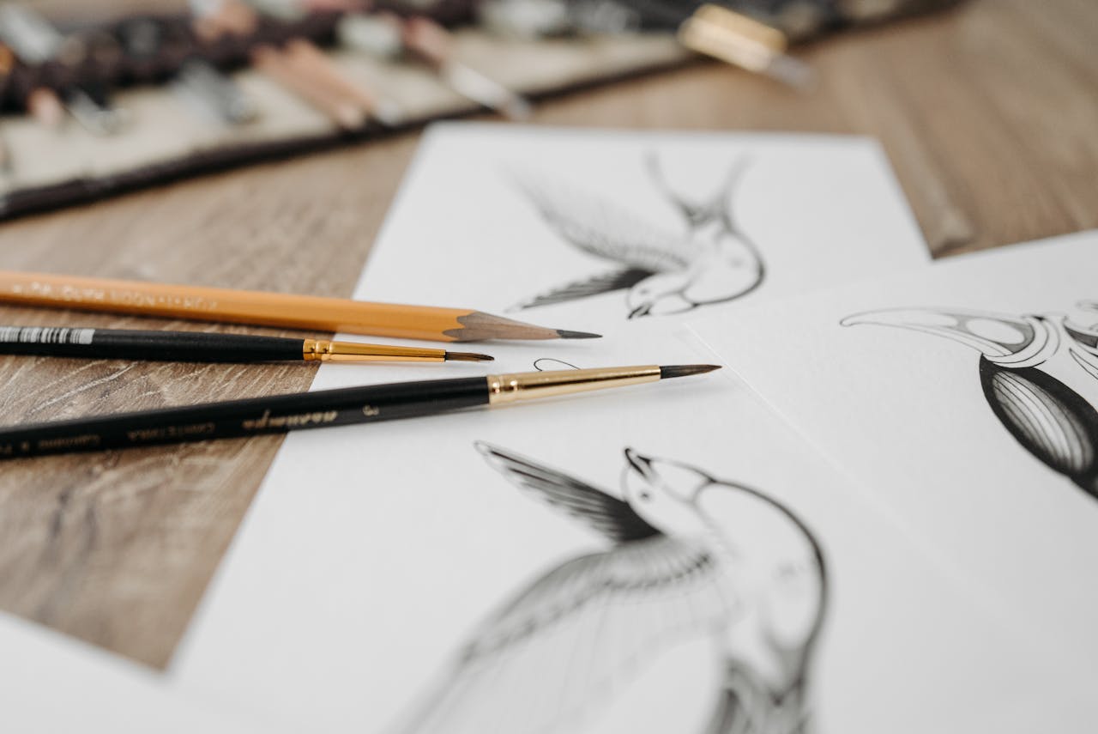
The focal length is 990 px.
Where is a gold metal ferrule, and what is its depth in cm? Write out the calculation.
Location: (564, 383)
Endpoints: (487, 389), (659, 372)
Apparent span = sqrt((659 - 487)^2 + (389 - 372)^2) = 173 px
Real span ≈ 3.7 cm
Depth = focal length * real span / apparent span = 990 * 3.7 / 173 = 21.2 cm
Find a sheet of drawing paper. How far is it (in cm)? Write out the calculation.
Location: (637, 224)
Endpoints: (383, 233), (909, 211)
Apparent span = sqrt((909 - 383)^2 + (233 - 211)^2) = 526 px
Real span ≈ 14.5 cm
Depth = focal length * real span / apparent span = 990 * 14.5 / 526 = 27.3 cm
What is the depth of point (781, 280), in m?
0.251
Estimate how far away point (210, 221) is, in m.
0.272
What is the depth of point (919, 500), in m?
0.197
